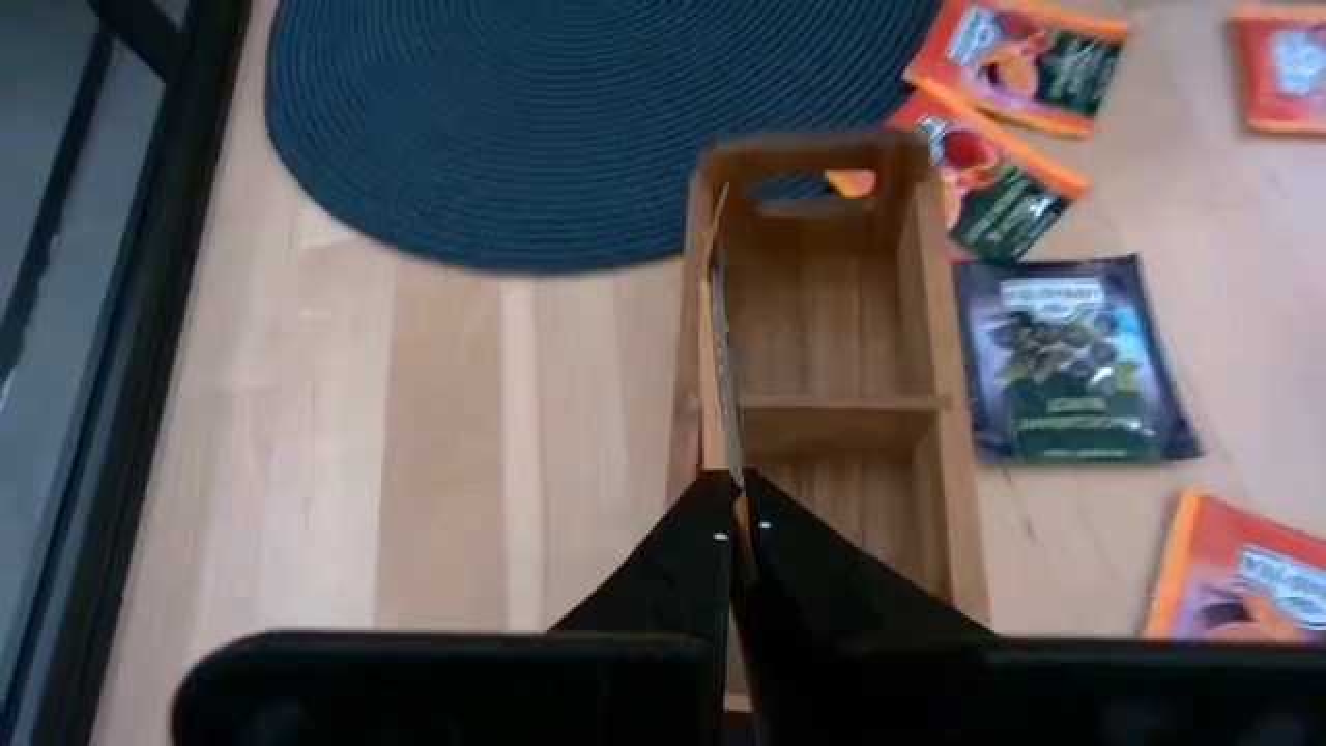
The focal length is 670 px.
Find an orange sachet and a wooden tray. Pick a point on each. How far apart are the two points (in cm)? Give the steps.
Orange sachet: at (1010, 189), depth ≈ 25.5 cm
Wooden tray: at (836, 278), depth ≈ 24.5 cm
Difference in the image plane ≈ 7.8 cm
Depth difference = 25.5 − 24.5 = 1.0 cm
Straight-line distance = √(difference in the image plane² + depth difference²) = √(7.8² + 1.0²) = 7.9 cm
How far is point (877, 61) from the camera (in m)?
0.292
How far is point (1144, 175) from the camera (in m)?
0.252
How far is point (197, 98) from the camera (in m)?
0.339
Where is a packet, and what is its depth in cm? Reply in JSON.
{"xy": [1070, 390], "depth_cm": 21.8}
